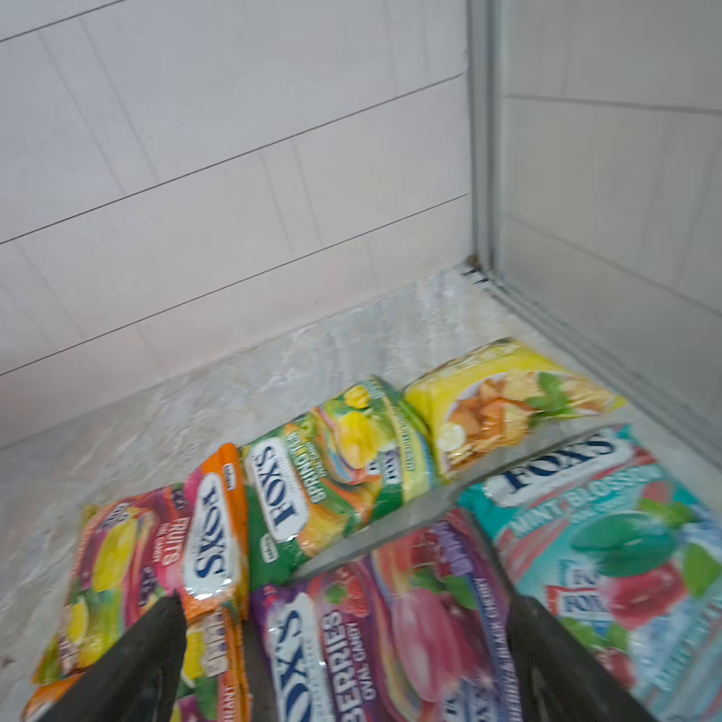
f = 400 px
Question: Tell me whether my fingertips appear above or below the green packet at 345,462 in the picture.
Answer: below

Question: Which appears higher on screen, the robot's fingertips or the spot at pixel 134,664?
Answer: the robot's fingertips

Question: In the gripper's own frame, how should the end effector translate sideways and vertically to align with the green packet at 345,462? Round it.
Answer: right by 1 cm; down by 10 cm

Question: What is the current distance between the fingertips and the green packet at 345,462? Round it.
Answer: roughly 22 cm

